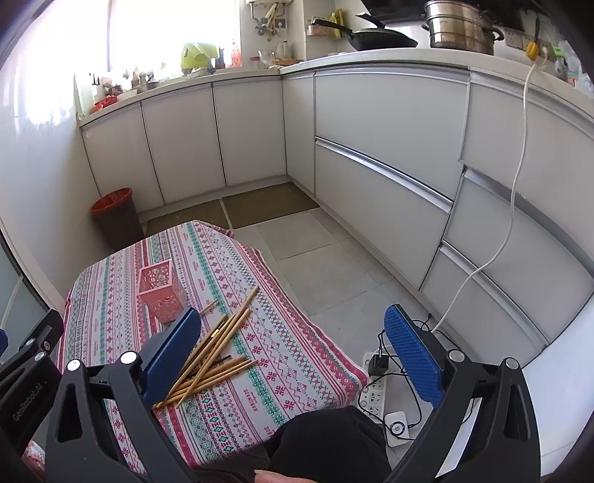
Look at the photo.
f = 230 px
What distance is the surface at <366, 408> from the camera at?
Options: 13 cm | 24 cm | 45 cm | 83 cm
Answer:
45 cm
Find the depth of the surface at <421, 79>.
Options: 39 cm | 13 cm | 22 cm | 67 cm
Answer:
39 cm
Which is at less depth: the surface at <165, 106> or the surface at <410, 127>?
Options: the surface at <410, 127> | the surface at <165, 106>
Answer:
the surface at <410, 127>
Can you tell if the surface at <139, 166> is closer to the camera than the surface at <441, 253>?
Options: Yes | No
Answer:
No
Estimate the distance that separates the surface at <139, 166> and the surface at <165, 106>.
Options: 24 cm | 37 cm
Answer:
37 cm
